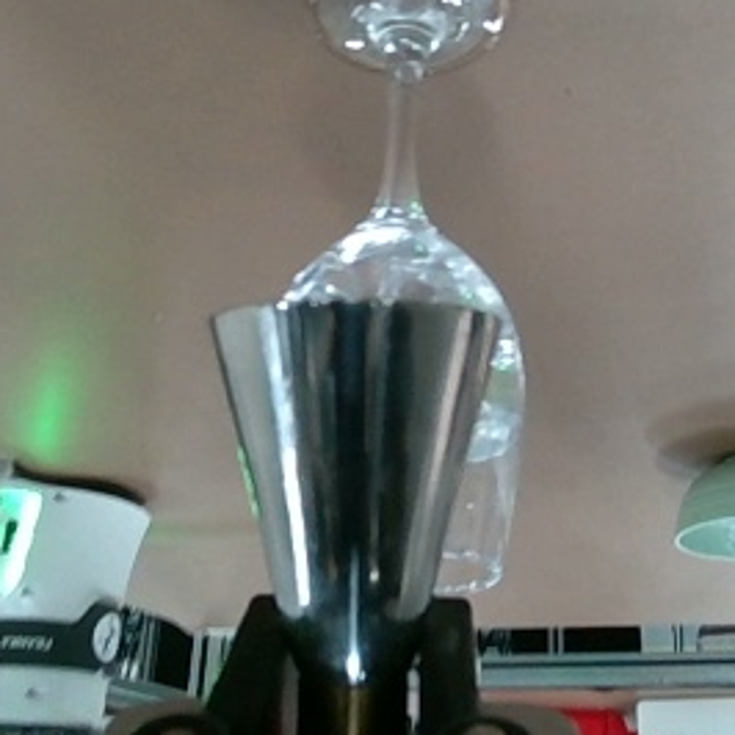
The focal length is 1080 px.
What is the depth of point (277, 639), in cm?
14.8
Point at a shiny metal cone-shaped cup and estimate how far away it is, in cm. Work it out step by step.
Pixel: (355, 396)
Opposite edges: (355, 305), (355, 683)
Size in the image = 683 - 305 = 378 px
Real size ≈ 4.9 cm
Depth = focal length × real size / size in the image = 1080 × 4.9 / 378 = 14.0 cm
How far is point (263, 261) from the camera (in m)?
0.542
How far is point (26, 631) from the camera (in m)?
0.839
